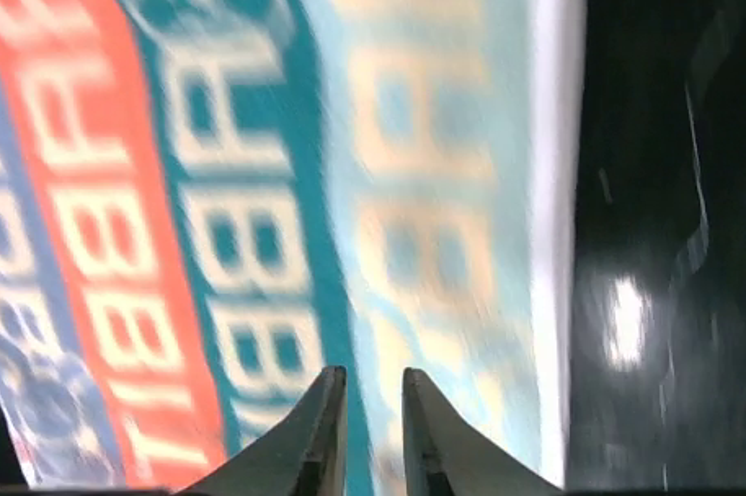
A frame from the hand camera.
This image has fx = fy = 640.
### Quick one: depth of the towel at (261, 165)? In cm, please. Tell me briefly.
Around 20 cm.

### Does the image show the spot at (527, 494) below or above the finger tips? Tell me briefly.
In the image, the spot at (527, 494) is below the finger tips.

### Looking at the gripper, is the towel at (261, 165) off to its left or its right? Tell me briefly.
Hmm, left.

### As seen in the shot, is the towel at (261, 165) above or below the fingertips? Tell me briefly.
In the shot, the towel at (261, 165) is above the fingertips.

